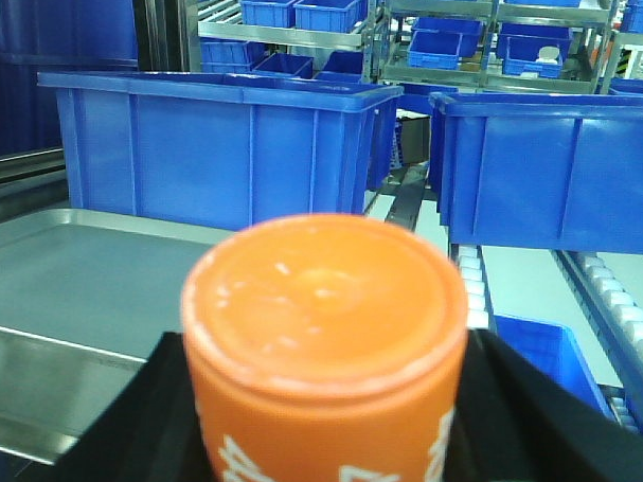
What's the distance from my viewpoint to point (214, 266)? A rough figure will do.
Answer:
0.09m
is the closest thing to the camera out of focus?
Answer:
yes, the closest thing is blurry.
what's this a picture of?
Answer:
a blurry orange, rounded object up close, with a grey metal surface, rollers and lots of blue plastic bins behind it.
Point (233, 232): how much farther than point (42, 426)? A rough figure will do.
Answer:
0.20m
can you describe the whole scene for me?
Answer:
it looks like a work area with blue plastic bins, some of them stacked on metal shelving at the back. there's a grey metal surface with a raised rim on the left and rows of pale rollers on the right. a rounded orange object fills the front of the view, with dark blurry shapes on either side of it.
depth check: point (99, 445) beyond point (629, 136)?
Answer:
No
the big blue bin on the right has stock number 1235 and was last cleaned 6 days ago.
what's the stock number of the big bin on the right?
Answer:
its stock number is 1235.
Is it the shallow silver tray near (87, 272) or the point near (324, 304) that's closer to the camera?
Answer:
The point near (324, 304)
